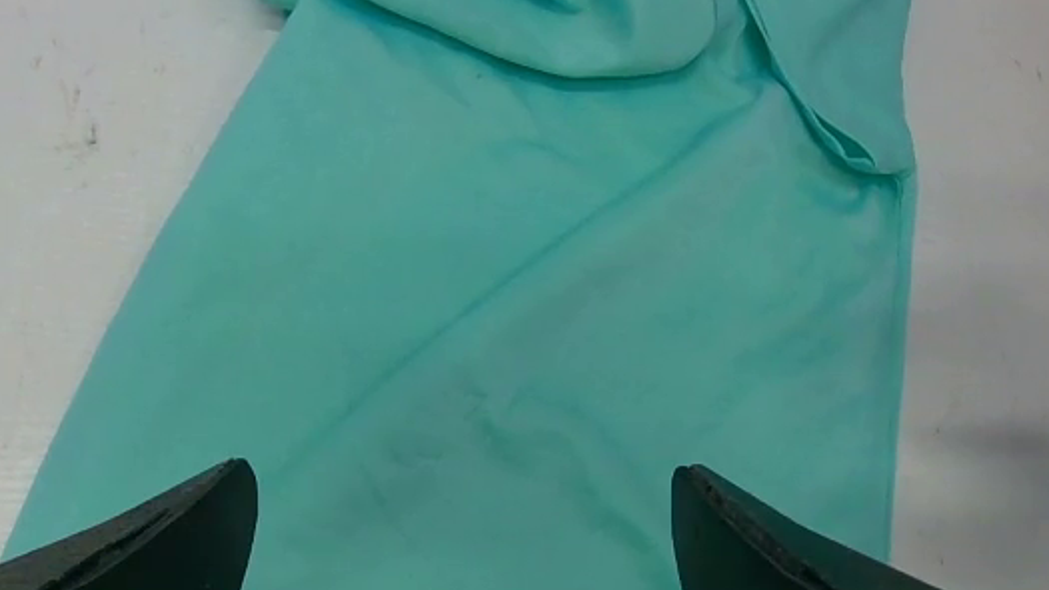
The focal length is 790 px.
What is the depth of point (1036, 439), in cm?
42.5
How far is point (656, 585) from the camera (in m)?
0.35
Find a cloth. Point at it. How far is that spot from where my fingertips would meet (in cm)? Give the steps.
Where the fingertips would meet: pixel (464, 479), depth: about 14.9 cm
Cloth: pixel (542, 229), depth: about 38.3 cm
Forward = object depth - fingertip depth = 38.3 - 14.9 = 23.4 cm
Right of the fingertips: about 3.0 cm
Down from the fingertips: about -9.5 cm
Total distance = sqrt(forward^2 + right^2 + down^2) = sqrt(23.4^2 + 3.0^2 + (-9.5)^2) = 25.4 cm
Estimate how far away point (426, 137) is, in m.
0.38
